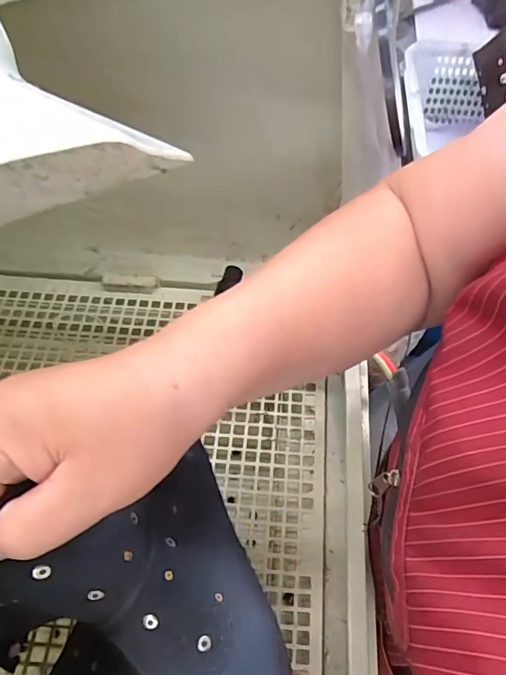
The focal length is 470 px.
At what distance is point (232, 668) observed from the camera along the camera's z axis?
20.4 cm

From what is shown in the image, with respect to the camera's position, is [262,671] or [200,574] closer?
[262,671]

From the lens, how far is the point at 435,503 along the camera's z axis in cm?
21.9

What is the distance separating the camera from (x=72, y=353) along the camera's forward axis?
499 mm

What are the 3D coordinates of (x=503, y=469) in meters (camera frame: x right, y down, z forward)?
(0.104, 0.056, 0.188)

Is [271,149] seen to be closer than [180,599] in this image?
No

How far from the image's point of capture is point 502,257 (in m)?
0.255

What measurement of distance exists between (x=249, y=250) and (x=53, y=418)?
0.434 m

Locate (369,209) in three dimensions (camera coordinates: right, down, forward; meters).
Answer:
(0.065, -0.068, 0.282)

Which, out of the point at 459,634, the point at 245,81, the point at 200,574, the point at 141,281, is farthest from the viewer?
the point at 141,281

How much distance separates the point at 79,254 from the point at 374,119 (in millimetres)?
363

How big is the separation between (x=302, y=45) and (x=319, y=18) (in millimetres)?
31

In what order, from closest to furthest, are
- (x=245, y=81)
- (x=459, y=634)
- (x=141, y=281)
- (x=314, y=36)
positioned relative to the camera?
(x=459, y=634), (x=314, y=36), (x=245, y=81), (x=141, y=281)

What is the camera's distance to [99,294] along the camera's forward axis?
21.44 inches

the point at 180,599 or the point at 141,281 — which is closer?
the point at 180,599

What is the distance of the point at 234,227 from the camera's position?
1.789 ft

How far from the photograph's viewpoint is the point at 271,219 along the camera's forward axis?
0.541 m

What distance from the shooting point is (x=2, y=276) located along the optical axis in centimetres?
55.9

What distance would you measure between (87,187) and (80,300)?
238 millimetres

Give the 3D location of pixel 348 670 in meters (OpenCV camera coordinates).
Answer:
(0.067, 0.235, 0.295)

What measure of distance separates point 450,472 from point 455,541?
0.104 feet

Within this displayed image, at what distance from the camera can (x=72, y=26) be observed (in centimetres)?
33.8

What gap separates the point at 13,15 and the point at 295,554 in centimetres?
40.6
